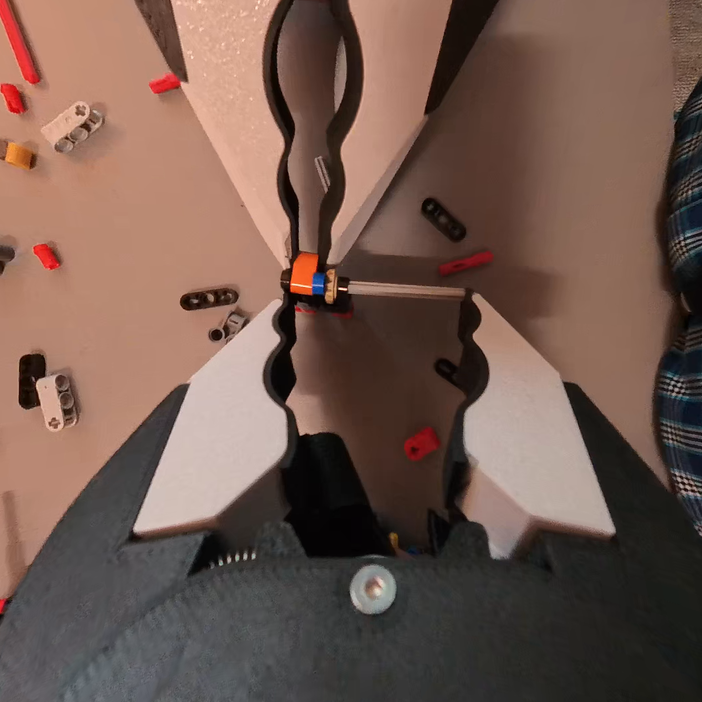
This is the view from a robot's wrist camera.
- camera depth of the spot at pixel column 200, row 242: 0.163 m
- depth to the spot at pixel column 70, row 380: 0.170 m
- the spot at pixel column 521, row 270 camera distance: 0.157 m
